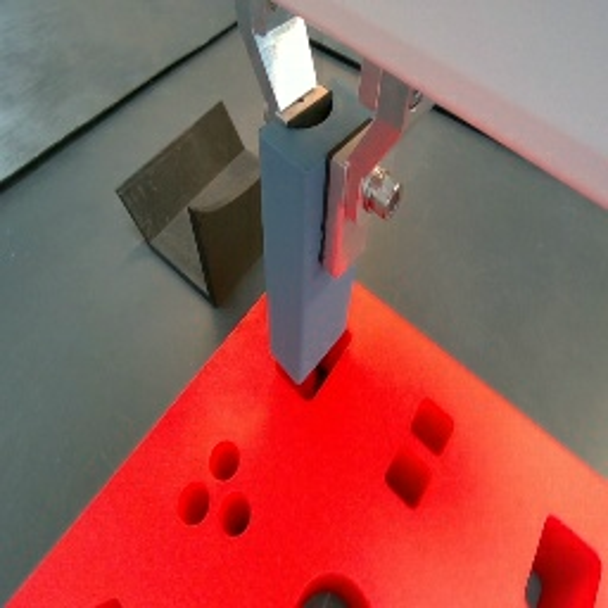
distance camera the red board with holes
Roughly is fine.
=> About 203mm from the camera.
